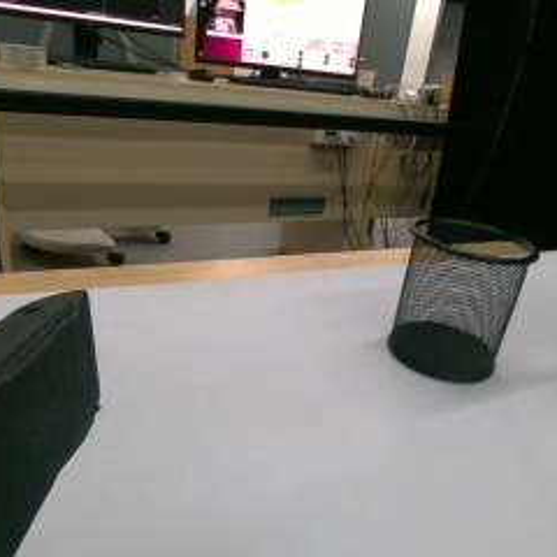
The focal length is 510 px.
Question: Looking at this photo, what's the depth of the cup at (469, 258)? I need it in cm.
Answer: 32.6cm.

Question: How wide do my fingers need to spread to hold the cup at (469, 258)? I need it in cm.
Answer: 7.6cm.

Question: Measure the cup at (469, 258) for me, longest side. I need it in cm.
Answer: 12.5cm.

